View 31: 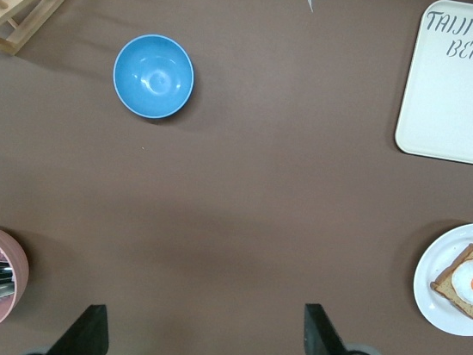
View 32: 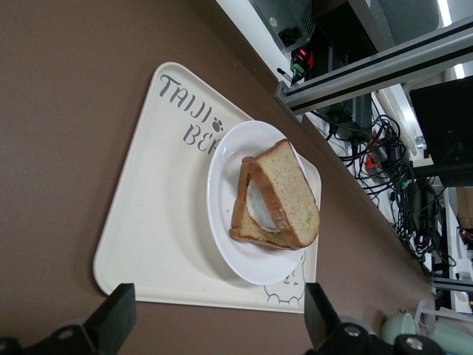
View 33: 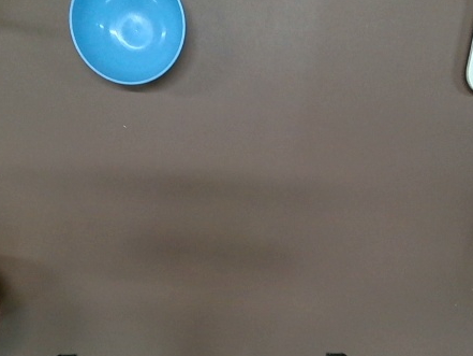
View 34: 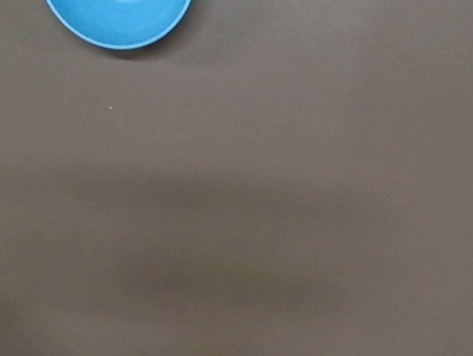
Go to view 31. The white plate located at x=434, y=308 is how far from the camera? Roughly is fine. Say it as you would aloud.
Sixty-four centimetres
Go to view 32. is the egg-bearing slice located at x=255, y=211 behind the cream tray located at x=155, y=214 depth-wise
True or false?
True
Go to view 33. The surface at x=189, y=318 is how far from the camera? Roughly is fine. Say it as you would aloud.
Sixty-three centimetres
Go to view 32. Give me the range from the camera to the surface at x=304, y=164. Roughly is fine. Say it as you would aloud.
Fifty-five centimetres
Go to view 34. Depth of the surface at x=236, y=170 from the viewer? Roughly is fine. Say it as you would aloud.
Fifty-eight centimetres
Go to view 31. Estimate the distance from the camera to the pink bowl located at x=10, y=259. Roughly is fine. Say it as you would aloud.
Fifty-six centimetres
